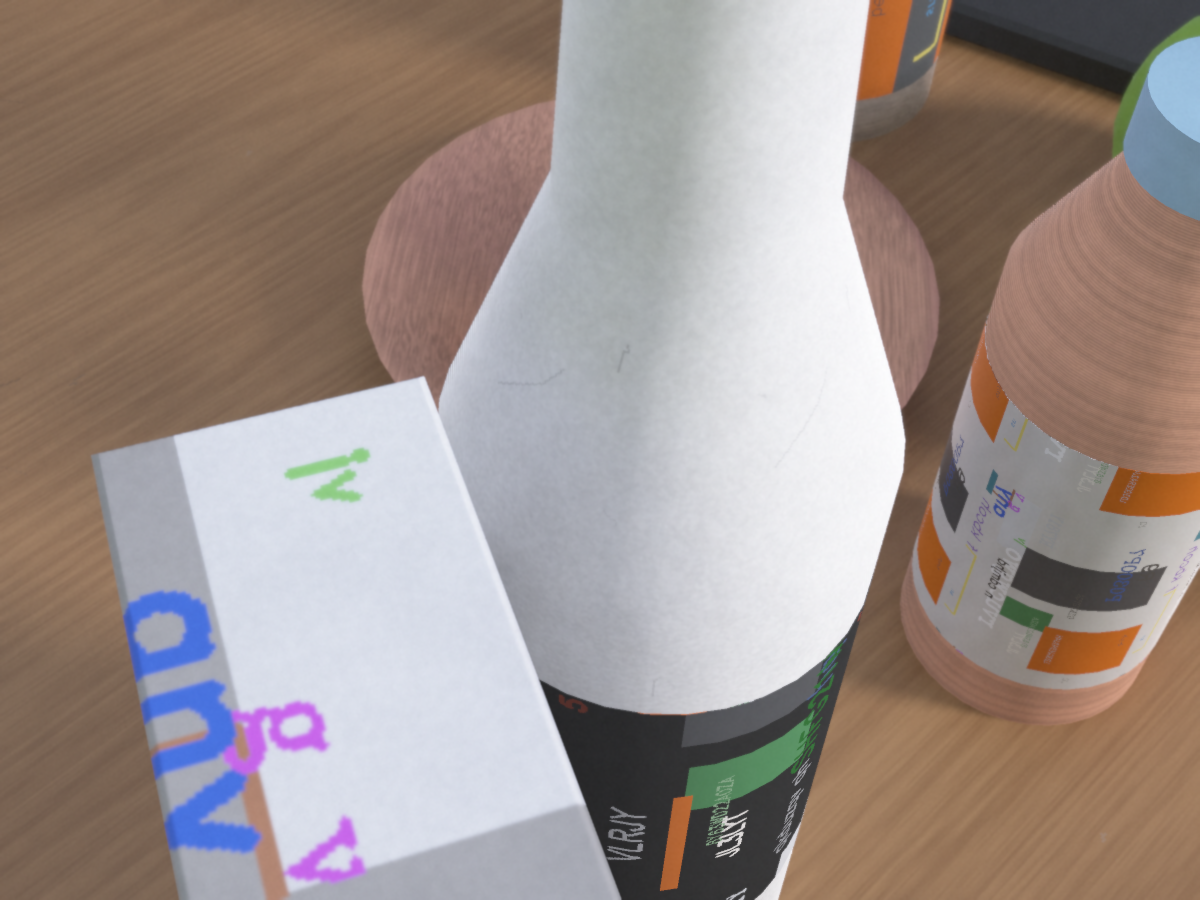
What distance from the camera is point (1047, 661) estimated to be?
1.044ft

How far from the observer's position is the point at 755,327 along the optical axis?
0.169 metres

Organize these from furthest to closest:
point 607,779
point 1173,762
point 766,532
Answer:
point 1173,762, point 607,779, point 766,532

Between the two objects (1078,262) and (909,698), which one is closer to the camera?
(1078,262)

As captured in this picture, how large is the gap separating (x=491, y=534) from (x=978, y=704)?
0.582ft

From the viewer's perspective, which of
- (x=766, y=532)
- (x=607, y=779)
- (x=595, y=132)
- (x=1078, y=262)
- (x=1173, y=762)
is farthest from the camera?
(x=1173, y=762)

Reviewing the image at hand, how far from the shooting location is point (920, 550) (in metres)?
0.336

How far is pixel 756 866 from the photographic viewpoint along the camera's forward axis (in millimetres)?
256

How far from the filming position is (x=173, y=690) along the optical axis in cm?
14.4

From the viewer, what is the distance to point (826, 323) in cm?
17.5

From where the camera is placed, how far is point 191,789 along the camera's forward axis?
138 mm

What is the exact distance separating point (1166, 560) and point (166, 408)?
0.228 meters

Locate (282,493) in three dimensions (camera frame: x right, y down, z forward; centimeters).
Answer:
(-3.1, 0.4, 15.9)

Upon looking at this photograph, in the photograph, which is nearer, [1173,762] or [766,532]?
[766,532]

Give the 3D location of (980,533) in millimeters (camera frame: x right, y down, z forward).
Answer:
(72, 16, 305)

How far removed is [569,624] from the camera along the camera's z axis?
194 millimetres

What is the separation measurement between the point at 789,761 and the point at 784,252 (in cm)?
9.3

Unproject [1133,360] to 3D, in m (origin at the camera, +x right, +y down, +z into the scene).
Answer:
(0.086, -0.014, 0.258)

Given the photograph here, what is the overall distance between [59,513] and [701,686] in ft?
0.695

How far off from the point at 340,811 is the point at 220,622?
23 millimetres

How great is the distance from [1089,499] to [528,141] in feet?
0.659

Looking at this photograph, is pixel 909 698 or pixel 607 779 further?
pixel 909 698

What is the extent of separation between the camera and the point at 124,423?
380 millimetres
